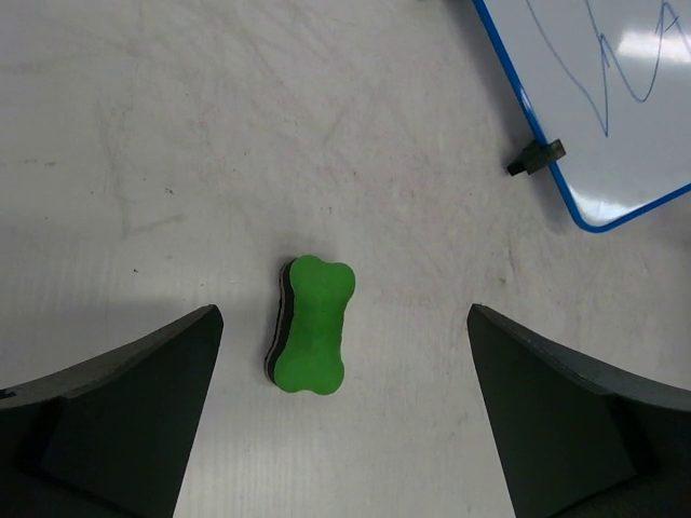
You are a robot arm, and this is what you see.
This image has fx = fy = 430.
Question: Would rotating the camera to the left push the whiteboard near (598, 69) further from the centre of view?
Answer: yes

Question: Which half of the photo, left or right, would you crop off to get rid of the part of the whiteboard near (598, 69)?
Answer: right

